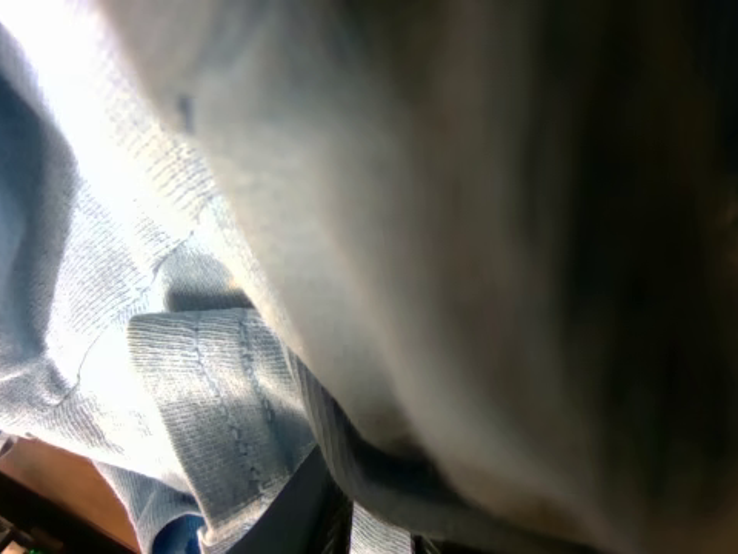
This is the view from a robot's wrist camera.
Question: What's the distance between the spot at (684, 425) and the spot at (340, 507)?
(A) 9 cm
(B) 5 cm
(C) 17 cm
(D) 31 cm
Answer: B

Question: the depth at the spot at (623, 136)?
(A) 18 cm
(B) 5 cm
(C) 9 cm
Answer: B

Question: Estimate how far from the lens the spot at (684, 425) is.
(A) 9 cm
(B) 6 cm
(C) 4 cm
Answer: B

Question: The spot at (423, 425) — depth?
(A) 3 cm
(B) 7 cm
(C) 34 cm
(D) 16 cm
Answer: B

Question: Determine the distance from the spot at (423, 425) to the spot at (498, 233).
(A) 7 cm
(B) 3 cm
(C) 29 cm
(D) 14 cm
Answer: B

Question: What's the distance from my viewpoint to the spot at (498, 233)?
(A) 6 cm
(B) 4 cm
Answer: A

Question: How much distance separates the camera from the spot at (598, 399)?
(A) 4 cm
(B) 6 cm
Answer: B

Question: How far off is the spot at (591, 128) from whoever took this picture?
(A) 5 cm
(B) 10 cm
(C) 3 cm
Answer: A

